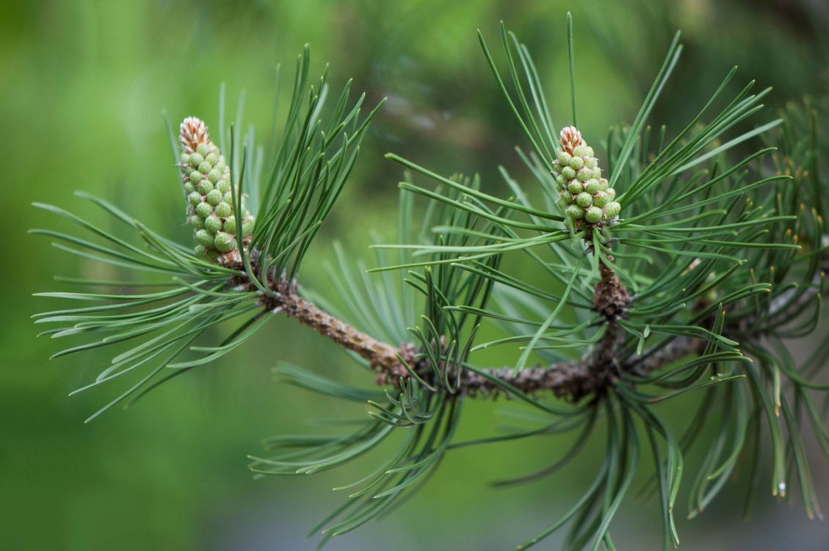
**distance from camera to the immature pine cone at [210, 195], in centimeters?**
Close to 23.2cm.

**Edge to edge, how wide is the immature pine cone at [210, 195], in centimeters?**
My estimate is 1.3cm.

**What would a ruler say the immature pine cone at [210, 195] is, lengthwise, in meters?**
Roughly 0.034m.

